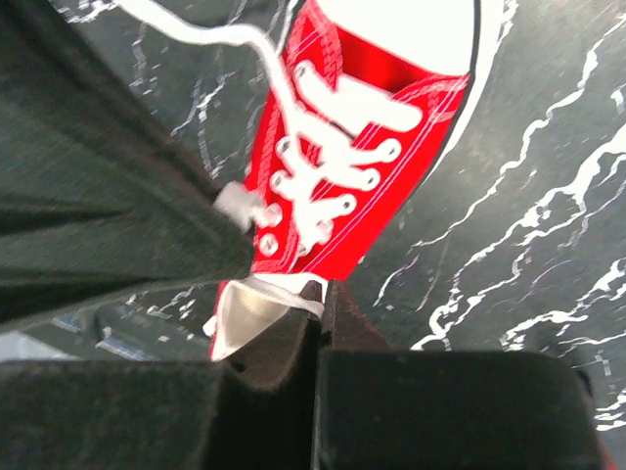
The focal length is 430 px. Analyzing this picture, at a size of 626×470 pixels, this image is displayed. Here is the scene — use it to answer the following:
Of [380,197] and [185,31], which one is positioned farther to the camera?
[185,31]

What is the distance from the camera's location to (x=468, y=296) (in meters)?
0.273

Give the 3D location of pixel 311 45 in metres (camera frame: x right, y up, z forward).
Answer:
(0.000, 0.074, 0.167)

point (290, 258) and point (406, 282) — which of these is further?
point (406, 282)

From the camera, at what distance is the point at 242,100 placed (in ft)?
0.769

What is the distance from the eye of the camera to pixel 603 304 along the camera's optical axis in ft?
0.822

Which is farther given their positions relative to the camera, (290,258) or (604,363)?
(604,363)

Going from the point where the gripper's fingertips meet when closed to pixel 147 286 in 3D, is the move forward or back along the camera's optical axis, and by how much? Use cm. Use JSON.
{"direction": "back", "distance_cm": 3.8}

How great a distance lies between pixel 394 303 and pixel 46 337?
339 millimetres

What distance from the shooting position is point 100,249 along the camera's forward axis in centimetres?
9.8

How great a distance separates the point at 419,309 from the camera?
0.290 meters

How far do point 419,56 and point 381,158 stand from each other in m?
0.043

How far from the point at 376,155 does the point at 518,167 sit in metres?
0.089

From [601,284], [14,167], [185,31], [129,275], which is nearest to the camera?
[14,167]

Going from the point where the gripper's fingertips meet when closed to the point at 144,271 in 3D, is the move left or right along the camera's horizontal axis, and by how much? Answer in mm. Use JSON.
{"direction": "left", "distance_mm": 46}

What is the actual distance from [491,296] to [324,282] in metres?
0.123

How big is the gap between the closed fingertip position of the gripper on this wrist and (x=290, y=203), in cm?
5.8

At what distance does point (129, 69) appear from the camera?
0.240 meters

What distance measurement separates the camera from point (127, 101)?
9.3 cm

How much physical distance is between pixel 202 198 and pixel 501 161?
0.565ft

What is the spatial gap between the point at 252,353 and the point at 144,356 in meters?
0.364

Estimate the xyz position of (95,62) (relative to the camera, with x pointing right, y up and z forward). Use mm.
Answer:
(-43, 35, 89)

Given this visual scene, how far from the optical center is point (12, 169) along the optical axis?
0.079 m

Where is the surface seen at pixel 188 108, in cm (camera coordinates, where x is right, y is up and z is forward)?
(-7.0, 7.1, 24.5)

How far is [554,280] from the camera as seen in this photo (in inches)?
9.84

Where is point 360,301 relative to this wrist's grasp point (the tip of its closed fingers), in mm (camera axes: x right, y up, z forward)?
(30, -28, 149)

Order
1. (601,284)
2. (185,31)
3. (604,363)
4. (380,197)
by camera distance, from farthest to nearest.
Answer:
1. (604,363)
2. (601,284)
3. (185,31)
4. (380,197)
